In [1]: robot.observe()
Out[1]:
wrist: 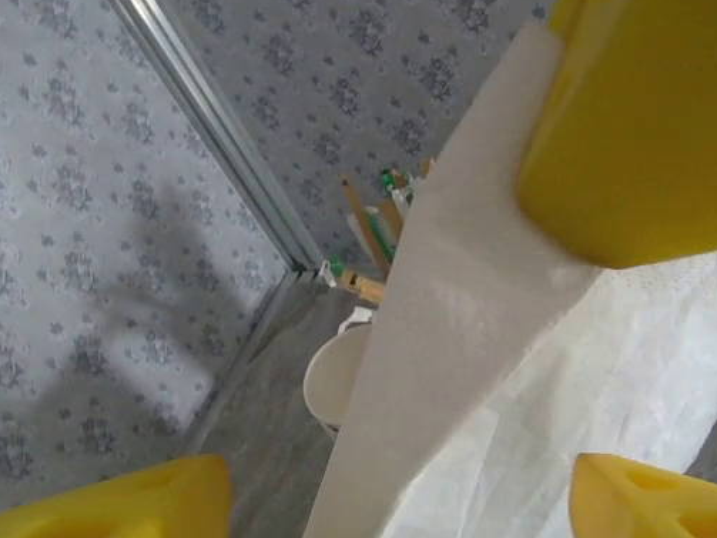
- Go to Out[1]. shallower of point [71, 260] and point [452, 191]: point [452, 191]
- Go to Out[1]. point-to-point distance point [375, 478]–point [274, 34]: 0.630 m
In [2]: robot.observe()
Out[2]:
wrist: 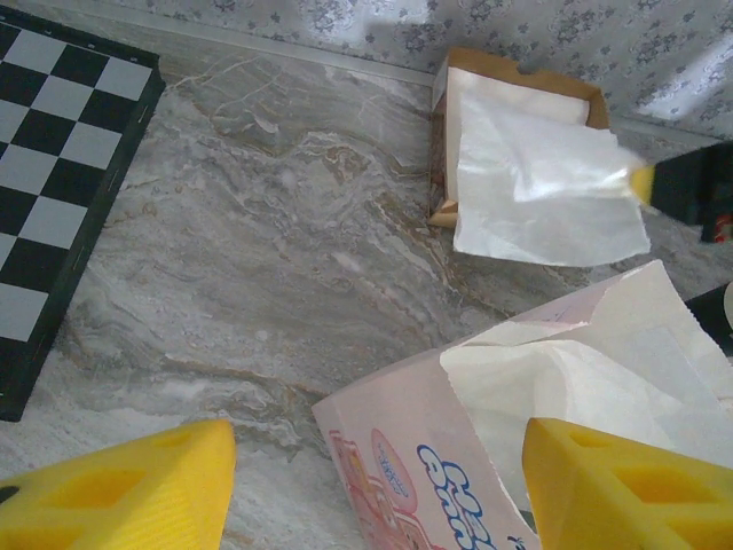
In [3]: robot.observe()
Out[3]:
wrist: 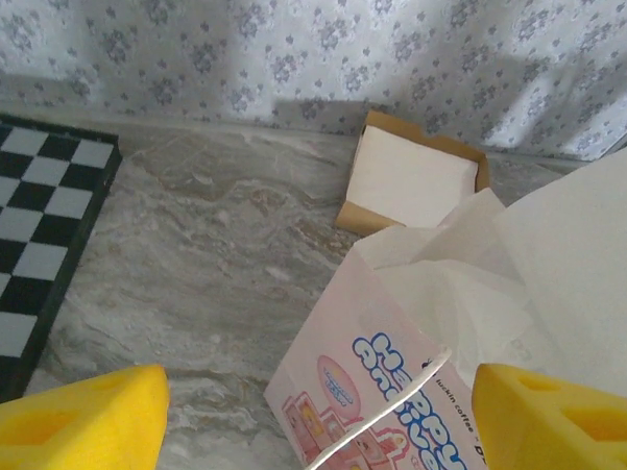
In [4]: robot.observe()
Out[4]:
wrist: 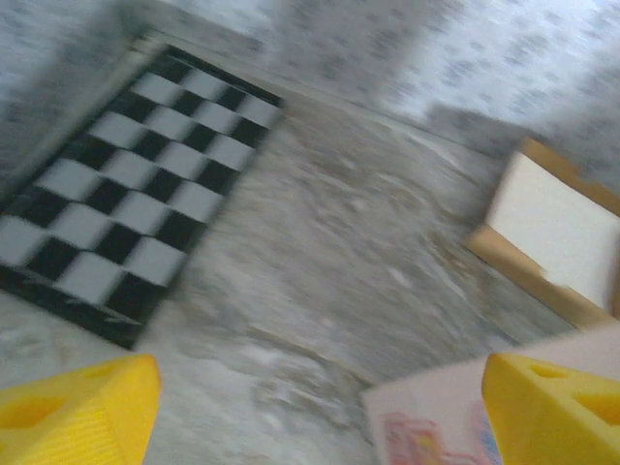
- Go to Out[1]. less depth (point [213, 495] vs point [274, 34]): point [213, 495]
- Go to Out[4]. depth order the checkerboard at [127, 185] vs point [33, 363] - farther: the checkerboard at [127, 185]
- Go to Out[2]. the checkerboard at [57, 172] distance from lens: 0.388 m
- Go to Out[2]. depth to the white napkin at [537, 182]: 0.394 m
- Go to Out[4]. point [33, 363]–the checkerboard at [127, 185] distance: 0.189 m
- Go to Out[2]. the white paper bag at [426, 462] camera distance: 0.194 m
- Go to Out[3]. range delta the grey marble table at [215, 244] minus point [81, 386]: 0.452 m
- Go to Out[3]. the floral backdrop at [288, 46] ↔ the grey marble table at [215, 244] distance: 0.301 m
